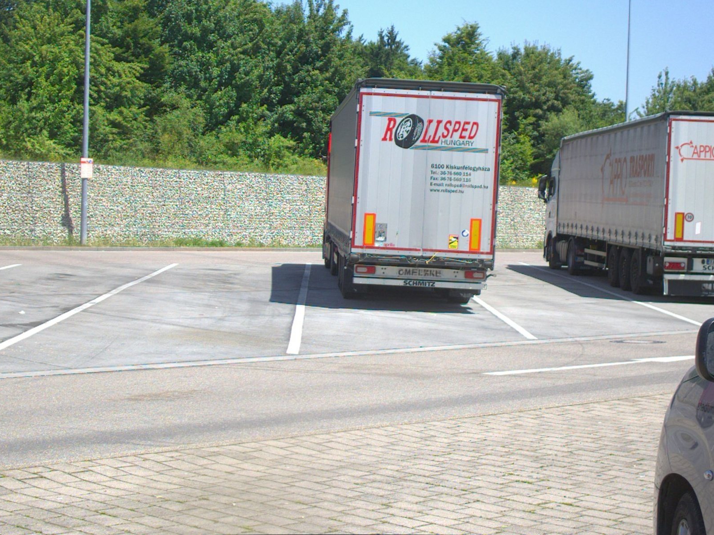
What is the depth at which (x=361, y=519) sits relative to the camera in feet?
24.6

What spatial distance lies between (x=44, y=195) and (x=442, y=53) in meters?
28.9

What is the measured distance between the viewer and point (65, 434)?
35.9ft

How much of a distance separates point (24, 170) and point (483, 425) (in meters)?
38.0

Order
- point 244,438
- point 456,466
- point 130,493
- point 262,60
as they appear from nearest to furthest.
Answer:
point 130,493, point 456,466, point 244,438, point 262,60

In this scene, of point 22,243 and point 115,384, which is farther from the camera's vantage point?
point 22,243

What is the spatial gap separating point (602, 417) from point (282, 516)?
4689 millimetres

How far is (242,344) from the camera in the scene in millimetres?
19847

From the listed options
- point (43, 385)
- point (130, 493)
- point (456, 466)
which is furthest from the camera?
point (43, 385)

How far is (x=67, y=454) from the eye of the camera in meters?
10.0

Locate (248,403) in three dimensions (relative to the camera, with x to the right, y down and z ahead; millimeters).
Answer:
(-941, 1179, 13292)

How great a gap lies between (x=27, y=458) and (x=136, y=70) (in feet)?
146

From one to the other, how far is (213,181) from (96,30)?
6433 millimetres

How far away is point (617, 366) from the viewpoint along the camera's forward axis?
1793cm

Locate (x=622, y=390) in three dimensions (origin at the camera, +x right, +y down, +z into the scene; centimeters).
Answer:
(256, 118, 1477)

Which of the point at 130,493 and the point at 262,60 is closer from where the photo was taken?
the point at 130,493

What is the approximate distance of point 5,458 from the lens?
9.81m

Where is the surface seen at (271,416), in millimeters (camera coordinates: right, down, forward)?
(-684, 1193, 12281)

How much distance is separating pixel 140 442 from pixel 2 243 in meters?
36.2

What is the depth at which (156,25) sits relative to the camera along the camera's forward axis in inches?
2187

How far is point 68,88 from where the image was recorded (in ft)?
166

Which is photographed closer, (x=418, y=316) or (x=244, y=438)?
(x=244, y=438)

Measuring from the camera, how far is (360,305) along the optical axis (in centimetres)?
2743
